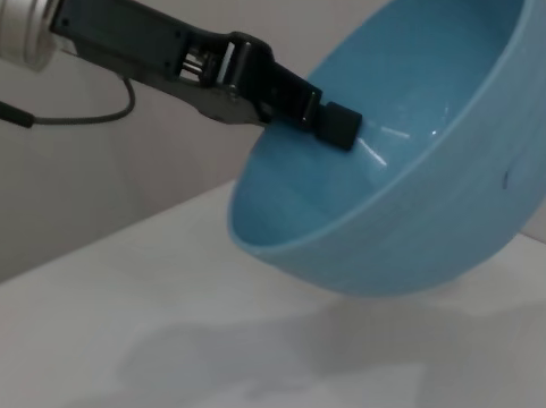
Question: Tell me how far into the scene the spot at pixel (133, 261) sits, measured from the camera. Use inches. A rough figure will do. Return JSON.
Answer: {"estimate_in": 24}

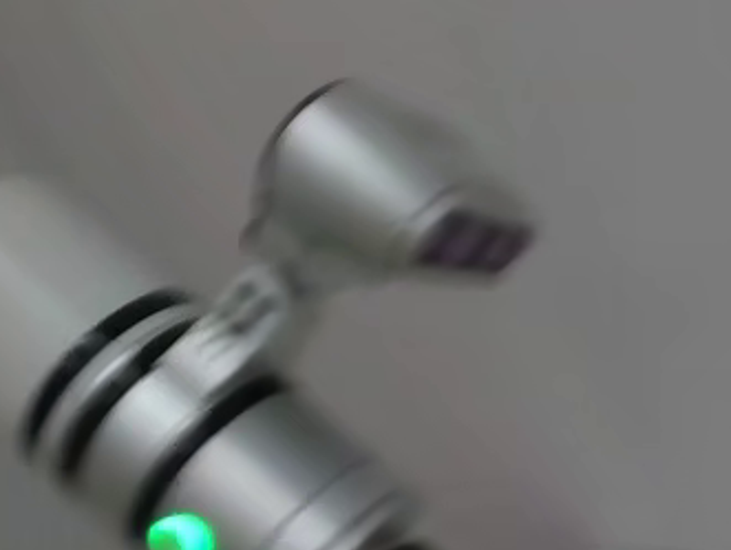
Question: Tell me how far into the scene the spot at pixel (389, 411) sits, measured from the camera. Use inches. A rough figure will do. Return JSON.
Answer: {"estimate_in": 42}

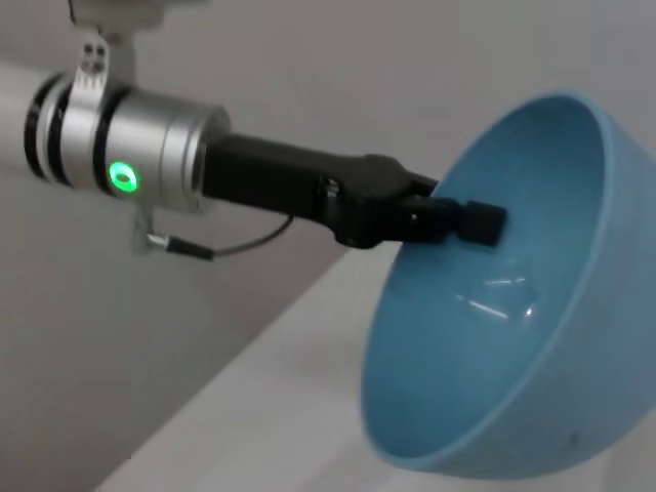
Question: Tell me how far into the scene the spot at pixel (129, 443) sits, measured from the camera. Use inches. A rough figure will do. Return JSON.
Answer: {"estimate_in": 45}

